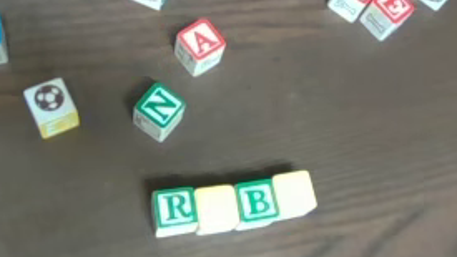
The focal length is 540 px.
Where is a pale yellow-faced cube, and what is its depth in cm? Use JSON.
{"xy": [216, 198], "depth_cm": 39.7}
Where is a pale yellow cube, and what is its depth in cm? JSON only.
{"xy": [294, 188], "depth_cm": 41.0}
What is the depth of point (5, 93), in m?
0.428
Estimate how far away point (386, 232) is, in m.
0.445
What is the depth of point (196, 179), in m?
0.432
